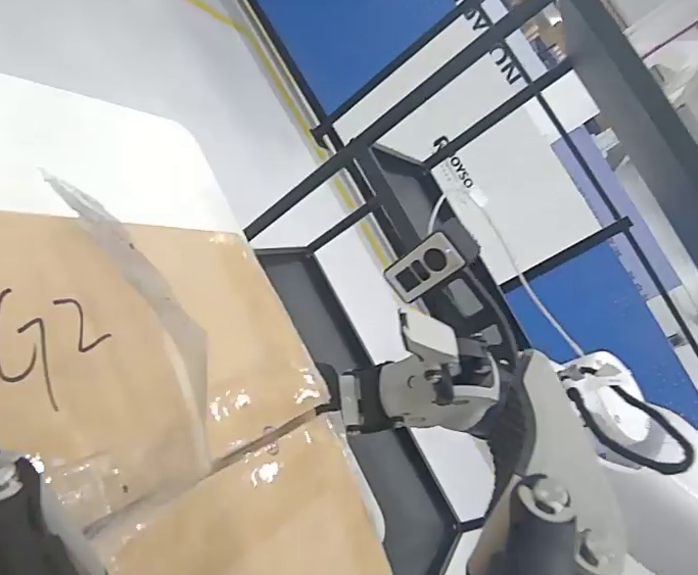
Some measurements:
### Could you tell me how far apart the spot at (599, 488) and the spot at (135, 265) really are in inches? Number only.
7.6

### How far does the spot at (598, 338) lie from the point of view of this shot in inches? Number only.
104.2

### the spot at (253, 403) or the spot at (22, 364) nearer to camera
spot at (22, 364)

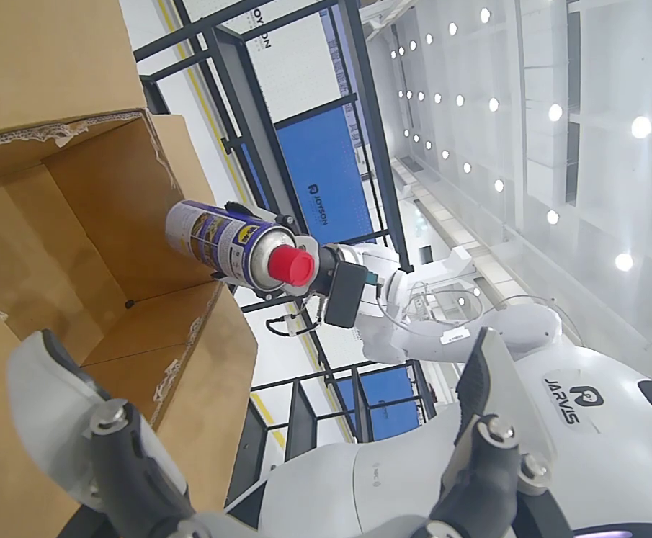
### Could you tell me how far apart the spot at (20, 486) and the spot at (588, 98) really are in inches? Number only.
227.9

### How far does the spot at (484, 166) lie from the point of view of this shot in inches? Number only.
238.2

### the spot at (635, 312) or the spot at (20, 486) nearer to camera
spot at (20, 486)

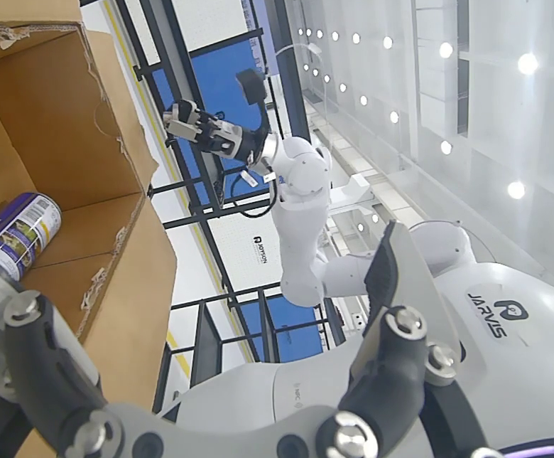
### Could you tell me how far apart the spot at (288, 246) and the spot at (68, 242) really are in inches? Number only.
15.8

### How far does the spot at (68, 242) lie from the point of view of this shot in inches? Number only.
14.9

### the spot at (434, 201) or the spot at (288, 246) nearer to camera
spot at (288, 246)

